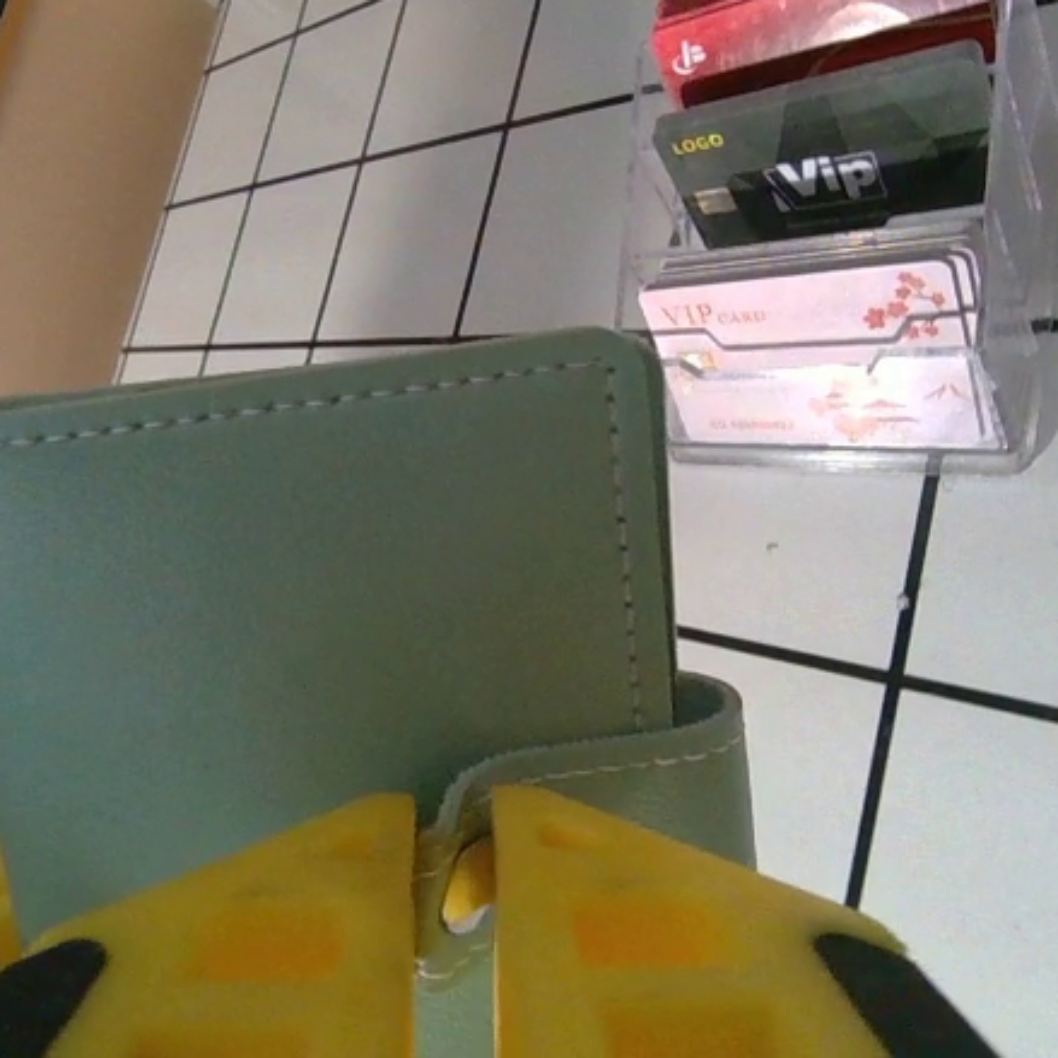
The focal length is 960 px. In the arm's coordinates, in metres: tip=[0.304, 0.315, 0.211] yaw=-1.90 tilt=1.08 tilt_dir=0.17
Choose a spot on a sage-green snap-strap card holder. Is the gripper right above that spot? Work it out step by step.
Sage-green snap-strap card holder: pixel (254, 601)
Going straight down, the gripper lands at: (454, 840)
Offset right in the image ~ -0.005 m
Offset up in the image ~ 0.021 m
Image right, in the arm's axes = (cos(yaw), sin(yaw)) = (cos(-1.90), sin(-1.90)) = (-0.323, -0.946)
Image up, in the arm's axes = (-sin(yaw), cos(yaw)) = (0.946, -0.323)
Move = offset right * image right + offset up * image up = -0.005 * (-0.323, -0.946) + 0.021 * (0.946, -0.323) = (0.021, -0.002) m
Goal = tip + move = (0.304, 0.315) + (0.021, -0.002) = (0.325, 0.313) m
Distance to move = sqrt(0.021**2 + (-0.002)**2) = 0.021 m
Lined up (within 0.02 m)? 0.021 >= 0.02, so no
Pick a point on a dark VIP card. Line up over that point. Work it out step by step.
Dark VIP card: pixel (854, 148)
Going straight down, the gripper lands at: (454, 840)
Offset right in the image ~ 0.019 m
Offset up in the image ~ 0.172 m
Image right, in the arm's axes = (cos(yaw), sin(yaw)) = (cos(-1.90), sin(-1.90)) = (-0.323, -0.946)
Image up, in the arm's axes = (-sin(yaw), cos(yaw)) = (0.946, -0.323)
Move = offset right * image right + offset up * image up = 0.019 * (-0.323, -0.946) + 0.172 * (0.946, -0.323) = (0.157, -0.074) m
Goal = tip + move = (0.304, 0.315) + (0.157, -0.074) = (0.461, 0.241) m
Distance to move = sqrt(0.157**2 + (-0.074)**2) = 0.174 m
Lined up before the move (within 0.02 m)? 0.174 >= 0.02, so no
